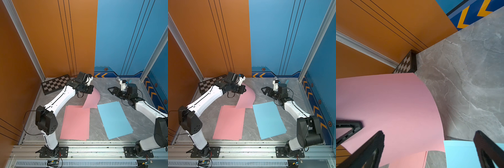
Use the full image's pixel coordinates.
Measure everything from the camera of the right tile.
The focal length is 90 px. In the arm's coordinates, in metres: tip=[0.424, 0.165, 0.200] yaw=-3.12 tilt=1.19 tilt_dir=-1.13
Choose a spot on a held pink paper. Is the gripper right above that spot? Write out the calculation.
Held pink paper: at (384, 101)
Spot straight below the gripper: (490, 140)
Gap right in the picture ≈ -0.135 m
Gap up in the picture ≈ 0.067 m
Picture right, in the arm's axes = (cos(yaw), sin(yaw)) = (cos(-3.12), sin(-3.12)) = (-1.000, -0.022)
Picture up, in the arm's axes = (-sin(yaw), cos(yaw)) = (0.022, -1.000)
Move = gap right * picture right + gap up * picture up = -0.135 * (-1.000, -0.022) + 0.067 * (0.022, -1.000) = (0.136, -0.064) m
New position = tip + move = (0.424, 0.165) + (0.136, -0.064) = (0.560, 0.101) m
Length of the move = sqrt(0.136^2 + (-0.064)^2) = 0.150 m
Lined up (within 0.02 m)? 0.150 >= 0.02, so no
